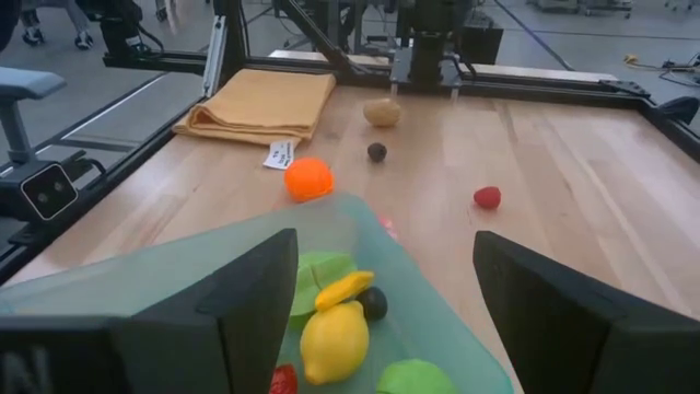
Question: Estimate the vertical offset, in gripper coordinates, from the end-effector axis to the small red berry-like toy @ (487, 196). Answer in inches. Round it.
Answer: 3 inches down.

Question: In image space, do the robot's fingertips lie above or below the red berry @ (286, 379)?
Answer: Above.

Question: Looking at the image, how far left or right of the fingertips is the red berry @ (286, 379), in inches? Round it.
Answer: 2 inches to the left.

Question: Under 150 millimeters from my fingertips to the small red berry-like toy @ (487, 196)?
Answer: No.

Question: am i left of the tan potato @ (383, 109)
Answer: Yes.

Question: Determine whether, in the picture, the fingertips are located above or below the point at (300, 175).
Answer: Below.

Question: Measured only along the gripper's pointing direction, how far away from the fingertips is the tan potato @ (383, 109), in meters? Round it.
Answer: 0.42 meters.

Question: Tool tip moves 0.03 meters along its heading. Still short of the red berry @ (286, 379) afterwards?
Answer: Yes.

